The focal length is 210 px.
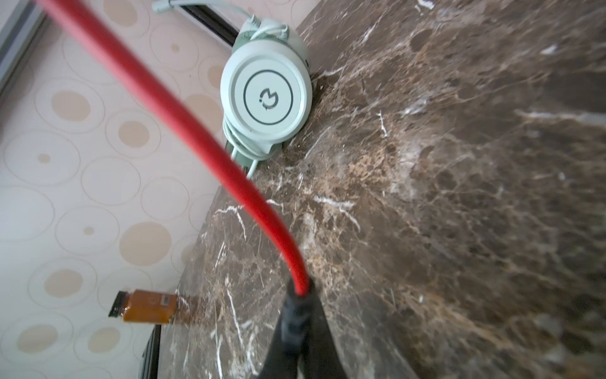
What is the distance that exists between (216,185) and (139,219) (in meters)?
0.192

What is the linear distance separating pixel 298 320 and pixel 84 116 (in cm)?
63.5

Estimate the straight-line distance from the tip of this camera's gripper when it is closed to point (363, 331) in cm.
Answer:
4.0

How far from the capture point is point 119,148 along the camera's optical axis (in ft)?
1.610

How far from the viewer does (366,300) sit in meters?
0.113

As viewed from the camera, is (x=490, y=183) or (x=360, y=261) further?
(x=360, y=261)

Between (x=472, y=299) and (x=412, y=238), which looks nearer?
(x=472, y=299)

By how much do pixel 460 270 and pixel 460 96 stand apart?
3.26 inches

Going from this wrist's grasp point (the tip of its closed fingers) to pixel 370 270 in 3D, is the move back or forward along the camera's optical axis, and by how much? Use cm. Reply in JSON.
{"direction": "forward", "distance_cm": 2.4}

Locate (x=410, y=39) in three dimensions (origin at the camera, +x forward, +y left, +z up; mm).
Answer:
(159, -81, 103)

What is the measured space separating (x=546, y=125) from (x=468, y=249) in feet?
0.172

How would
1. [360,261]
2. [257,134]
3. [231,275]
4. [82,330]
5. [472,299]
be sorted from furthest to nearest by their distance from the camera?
[82,330], [231,275], [257,134], [360,261], [472,299]

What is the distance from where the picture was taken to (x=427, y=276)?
0.095m

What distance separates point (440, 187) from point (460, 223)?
0.019 m

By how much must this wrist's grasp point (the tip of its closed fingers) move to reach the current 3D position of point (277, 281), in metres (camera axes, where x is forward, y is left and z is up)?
(0.091, 0.021, -0.027)

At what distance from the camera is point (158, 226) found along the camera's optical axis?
0.540 meters

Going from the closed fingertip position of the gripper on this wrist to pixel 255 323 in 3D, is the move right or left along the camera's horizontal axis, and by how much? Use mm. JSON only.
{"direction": "left", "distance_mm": 40}

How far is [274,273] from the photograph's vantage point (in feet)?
0.634

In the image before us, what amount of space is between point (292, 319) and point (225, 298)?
22.8cm

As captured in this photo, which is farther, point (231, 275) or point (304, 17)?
point (304, 17)

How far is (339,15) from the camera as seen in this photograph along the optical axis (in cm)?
29.5

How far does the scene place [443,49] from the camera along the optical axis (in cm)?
13.2

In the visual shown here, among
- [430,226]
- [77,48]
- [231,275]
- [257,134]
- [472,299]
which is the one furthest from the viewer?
[77,48]

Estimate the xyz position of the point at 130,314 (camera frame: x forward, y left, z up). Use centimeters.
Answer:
(39.5, 32.1, -22.3)

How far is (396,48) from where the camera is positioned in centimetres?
16.9

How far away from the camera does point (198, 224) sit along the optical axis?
586 millimetres

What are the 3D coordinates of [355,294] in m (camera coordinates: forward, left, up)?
(0.120, -0.030, -0.057)
